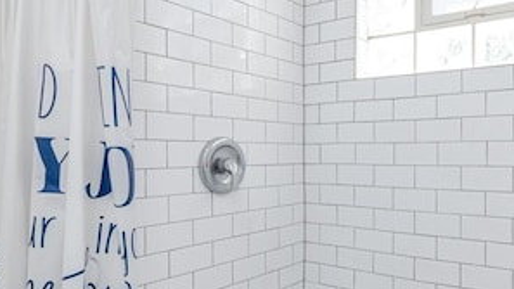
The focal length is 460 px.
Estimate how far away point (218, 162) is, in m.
1.541
